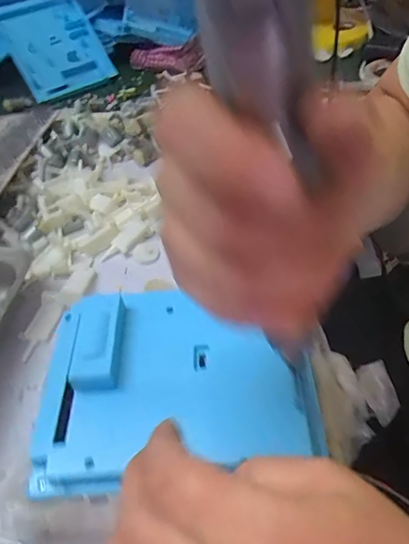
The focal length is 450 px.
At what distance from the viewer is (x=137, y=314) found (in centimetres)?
30.2

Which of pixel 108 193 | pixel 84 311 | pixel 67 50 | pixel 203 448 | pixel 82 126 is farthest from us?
pixel 67 50

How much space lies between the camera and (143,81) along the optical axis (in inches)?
27.64

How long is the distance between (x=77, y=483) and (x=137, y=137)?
40.5cm

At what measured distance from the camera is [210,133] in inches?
4.55

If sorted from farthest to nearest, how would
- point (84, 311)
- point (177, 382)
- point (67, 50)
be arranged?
point (67, 50) → point (84, 311) → point (177, 382)

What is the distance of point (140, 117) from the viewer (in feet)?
1.825

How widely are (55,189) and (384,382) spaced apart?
0.373 metres

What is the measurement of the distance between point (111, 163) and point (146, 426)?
0.374m

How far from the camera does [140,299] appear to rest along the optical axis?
0.308 metres

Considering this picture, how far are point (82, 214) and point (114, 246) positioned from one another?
0.169 feet

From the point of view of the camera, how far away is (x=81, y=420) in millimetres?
253

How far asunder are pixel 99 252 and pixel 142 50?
1.511 ft

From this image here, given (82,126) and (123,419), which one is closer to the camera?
(123,419)

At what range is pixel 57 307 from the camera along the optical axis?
1.265 feet

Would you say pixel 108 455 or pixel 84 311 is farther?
pixel 84 311

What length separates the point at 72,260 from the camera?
435 millimetres

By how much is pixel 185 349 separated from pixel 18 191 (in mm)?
293

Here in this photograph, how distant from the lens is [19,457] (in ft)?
1.005

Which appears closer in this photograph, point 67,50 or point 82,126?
point 82,126

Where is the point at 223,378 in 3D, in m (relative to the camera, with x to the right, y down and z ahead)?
(0.011, 0.063, 0.268)

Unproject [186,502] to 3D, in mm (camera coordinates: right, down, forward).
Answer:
(-6, 79, 157)

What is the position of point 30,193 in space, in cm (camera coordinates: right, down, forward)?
(-18.4, -8.3, 48.0)
